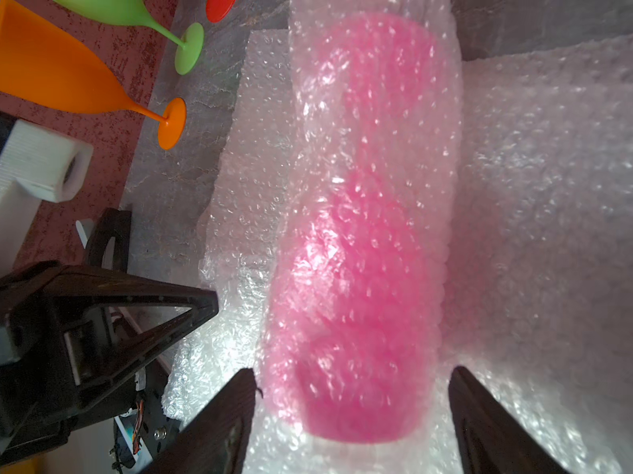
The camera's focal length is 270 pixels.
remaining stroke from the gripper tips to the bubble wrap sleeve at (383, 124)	5 cm.
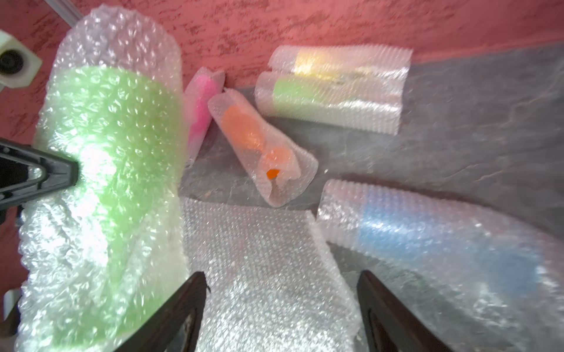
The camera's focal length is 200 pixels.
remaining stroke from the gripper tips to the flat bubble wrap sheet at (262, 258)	18 cm.
